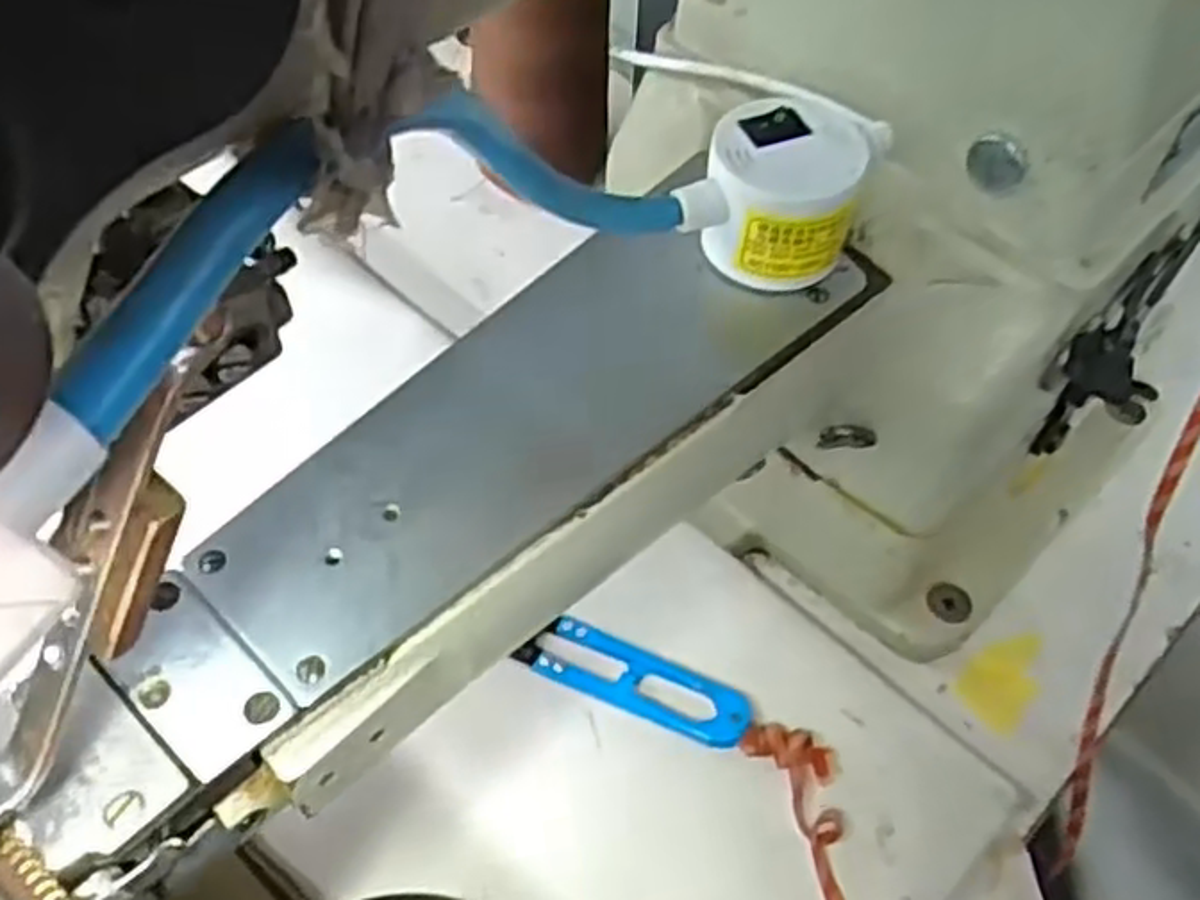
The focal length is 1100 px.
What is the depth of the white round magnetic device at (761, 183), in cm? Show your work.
Edges: (671, 192), (861, 192)
Physical size: about 4.6 cm
Size in the image = 861 - 671 = 190 px
Distance from the camera = focal length * physical size / size in the image = 1100 * 4.6 / 190 = 26.6 cm
